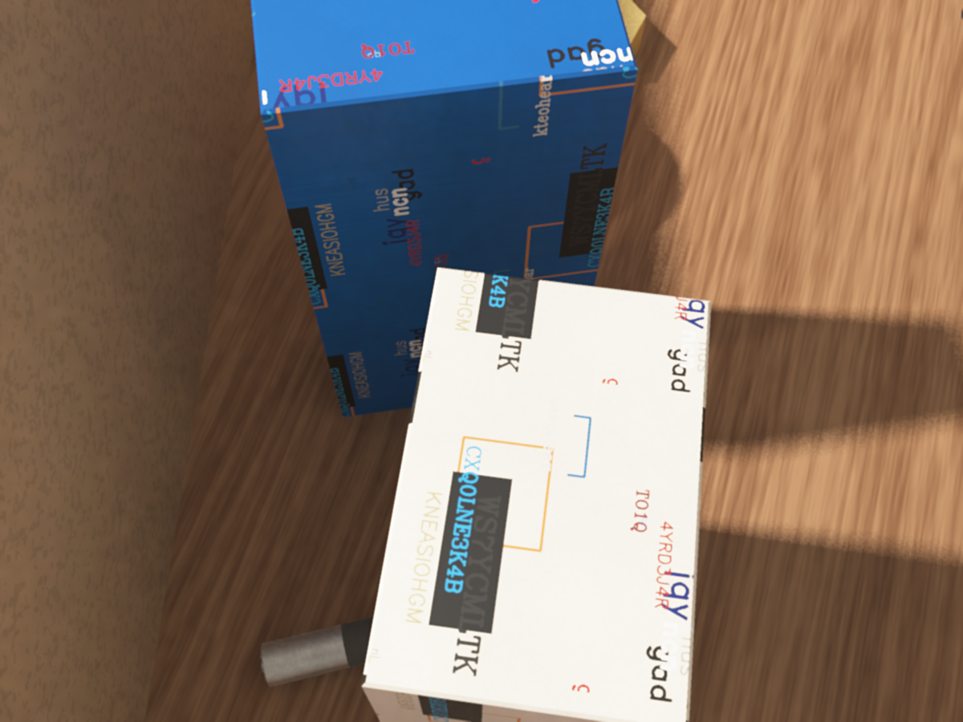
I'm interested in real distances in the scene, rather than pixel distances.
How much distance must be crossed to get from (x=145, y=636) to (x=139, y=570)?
2.5 centimetres

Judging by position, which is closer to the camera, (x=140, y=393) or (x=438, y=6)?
(x=438, y=6)

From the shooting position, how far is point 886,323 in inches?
16.81

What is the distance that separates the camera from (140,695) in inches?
13.92

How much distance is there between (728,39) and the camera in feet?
1.608

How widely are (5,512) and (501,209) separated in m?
0.146

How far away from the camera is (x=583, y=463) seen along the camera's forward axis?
0.754ft

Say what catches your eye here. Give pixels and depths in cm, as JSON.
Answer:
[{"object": "battery", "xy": [316, 652], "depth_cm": 35.6}]

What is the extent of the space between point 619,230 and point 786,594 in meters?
0.157

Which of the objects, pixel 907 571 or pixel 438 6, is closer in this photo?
pixel 438 6

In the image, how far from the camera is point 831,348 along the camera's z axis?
422mm

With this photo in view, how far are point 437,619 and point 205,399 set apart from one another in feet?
0.723

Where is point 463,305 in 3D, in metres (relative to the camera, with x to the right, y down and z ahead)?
(-0.004, -0.013, 0.246)

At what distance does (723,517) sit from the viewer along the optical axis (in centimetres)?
39.1

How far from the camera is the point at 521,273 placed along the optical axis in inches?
13.10

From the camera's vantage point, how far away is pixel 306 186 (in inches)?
10.87

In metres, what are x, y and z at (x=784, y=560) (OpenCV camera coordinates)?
(0.107, 0.070, 0.385)

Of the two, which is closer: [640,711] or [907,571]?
[640,711]
